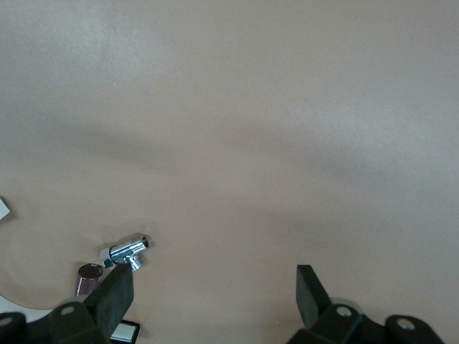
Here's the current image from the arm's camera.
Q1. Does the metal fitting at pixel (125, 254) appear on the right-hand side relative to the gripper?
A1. no

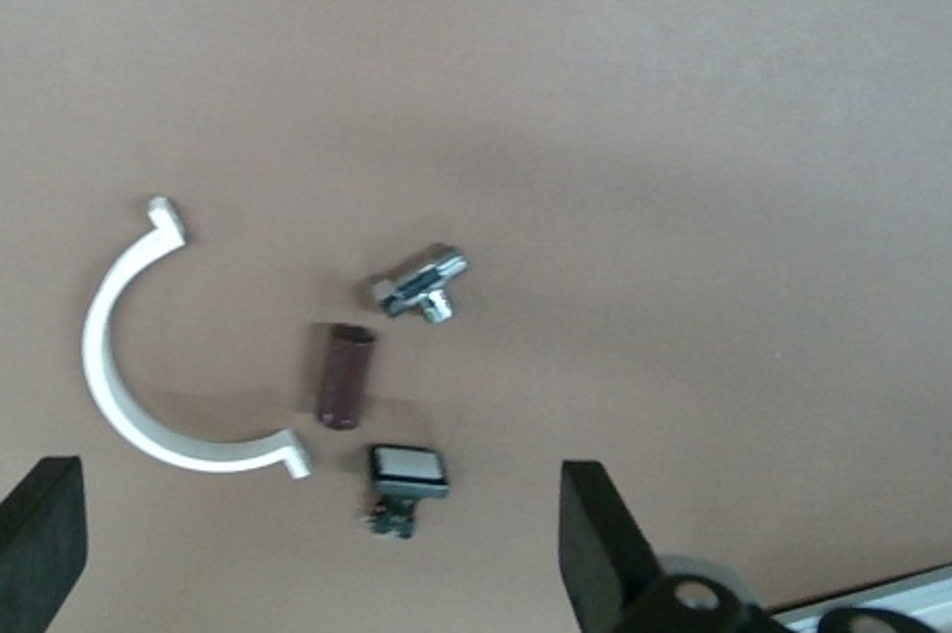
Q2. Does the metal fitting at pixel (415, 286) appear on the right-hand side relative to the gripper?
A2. yes

